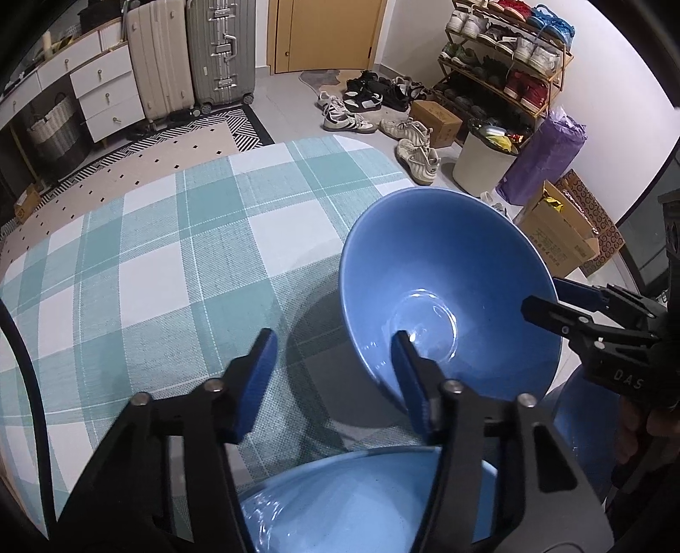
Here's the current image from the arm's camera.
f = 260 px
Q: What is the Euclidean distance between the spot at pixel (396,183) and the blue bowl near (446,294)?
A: approx. 175 millimeters
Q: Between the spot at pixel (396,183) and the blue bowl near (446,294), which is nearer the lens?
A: the blue bowl near (446,294)
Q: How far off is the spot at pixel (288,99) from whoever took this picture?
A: approx. 1477 millimeters
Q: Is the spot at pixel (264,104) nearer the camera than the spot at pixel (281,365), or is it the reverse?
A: the spot at pixel (281,365)
